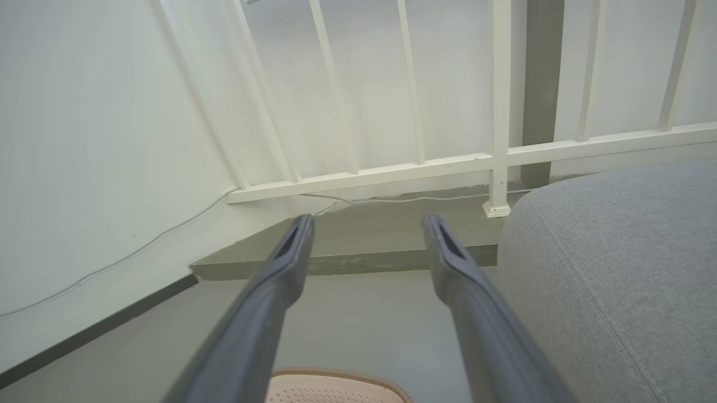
Find the depth of point (x=70, y=219). (Unit: inches) Answer in JSON. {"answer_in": 28.2}
Can you tell me whether point (x=156, y=19) or point (x=421, y=376) is closer to the camera? Answer in JSON. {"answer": "point (x=421, y=376)"}
Who's closer to the camera, point (x=584, y=273) or point (x=478, y=177)? Answer in JSON. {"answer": "point (x=584, y=273)"}
From where this photo was taken, how far away is point (x=75, y=356), in inches? Answer in JSON. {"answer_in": 30.2}
Could you estimate how far point (x=469, y=240) is from the camera, in inches? Answer in JSON. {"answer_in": 28.5}
How far would I have to move to get from point (x=70, y=219) to point (x=156, y=19) in a straight line, in inches? Answer in JSON. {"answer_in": 23.3}
